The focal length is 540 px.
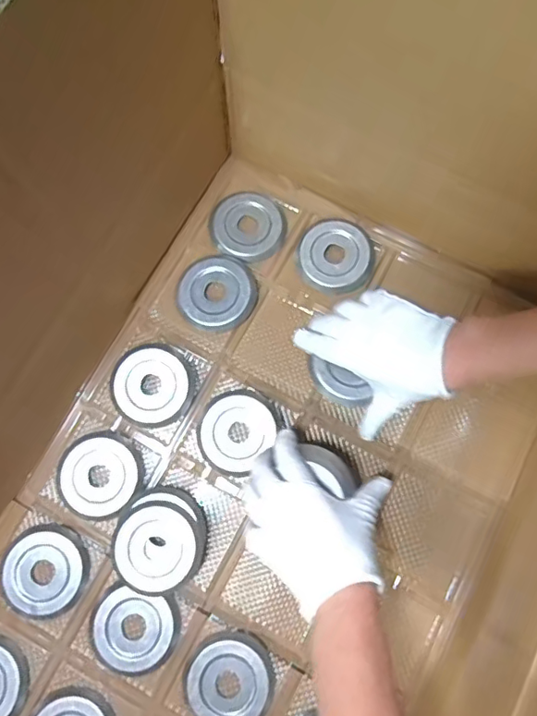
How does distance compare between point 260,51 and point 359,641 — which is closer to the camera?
point 359,641

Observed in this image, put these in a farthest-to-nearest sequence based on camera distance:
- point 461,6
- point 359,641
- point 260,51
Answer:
point 260,51
point 359,641
point 461,6

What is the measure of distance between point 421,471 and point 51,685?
1.351ft

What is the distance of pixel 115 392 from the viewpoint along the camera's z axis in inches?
22.13

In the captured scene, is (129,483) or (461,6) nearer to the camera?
(461,6)

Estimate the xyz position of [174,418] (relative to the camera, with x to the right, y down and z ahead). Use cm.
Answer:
(-9.8, 6.3, 56.5)

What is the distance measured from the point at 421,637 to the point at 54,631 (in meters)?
0.35

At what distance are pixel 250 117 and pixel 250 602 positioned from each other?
0.48 meters

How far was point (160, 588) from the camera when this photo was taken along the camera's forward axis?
0.52 m

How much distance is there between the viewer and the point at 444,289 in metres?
0.60

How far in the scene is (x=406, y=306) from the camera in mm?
485

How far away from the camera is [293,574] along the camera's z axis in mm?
432

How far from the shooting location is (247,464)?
1.781ft

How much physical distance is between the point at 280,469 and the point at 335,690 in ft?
0.55

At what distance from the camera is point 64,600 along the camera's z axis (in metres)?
0.54

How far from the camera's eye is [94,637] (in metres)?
0.53

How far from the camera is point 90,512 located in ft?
1.79

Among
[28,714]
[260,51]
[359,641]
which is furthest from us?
[28,714]

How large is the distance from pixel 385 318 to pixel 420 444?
0.15m

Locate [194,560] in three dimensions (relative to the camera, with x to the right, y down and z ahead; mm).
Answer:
(-70, 192, 525)

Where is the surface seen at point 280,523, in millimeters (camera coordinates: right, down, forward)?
(10, 135, 452)

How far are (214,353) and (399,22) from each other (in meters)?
0.34
